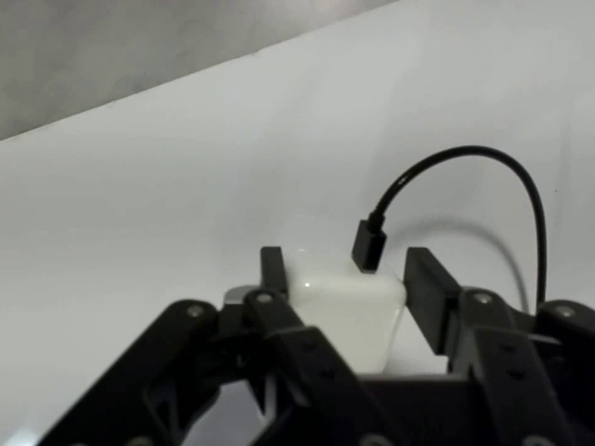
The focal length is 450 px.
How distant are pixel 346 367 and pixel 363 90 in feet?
0.617

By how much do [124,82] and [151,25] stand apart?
1.38 inches

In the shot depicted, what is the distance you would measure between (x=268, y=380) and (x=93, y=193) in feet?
0.615

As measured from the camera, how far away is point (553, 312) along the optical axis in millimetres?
122

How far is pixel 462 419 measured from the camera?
88 mm

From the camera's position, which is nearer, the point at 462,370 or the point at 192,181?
the point at 462,370

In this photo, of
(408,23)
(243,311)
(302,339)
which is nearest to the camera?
(302,339)

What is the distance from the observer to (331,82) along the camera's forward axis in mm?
247

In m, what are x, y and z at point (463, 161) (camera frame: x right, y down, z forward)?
(0.089, -0.033, 0.252)

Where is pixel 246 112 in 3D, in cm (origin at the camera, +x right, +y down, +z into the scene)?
(-2.8, -6.1, 24.8)

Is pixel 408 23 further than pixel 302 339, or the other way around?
pixel 408 23

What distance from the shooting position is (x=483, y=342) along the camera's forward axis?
10.2cm

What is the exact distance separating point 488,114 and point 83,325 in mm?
254

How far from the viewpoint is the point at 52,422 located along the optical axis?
0.853ft

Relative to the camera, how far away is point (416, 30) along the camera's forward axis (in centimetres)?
24.6

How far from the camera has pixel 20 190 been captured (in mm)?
249

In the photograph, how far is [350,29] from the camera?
9.68 inches

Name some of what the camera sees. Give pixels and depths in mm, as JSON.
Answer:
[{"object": "white plug", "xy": [348, 325], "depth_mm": 168}]
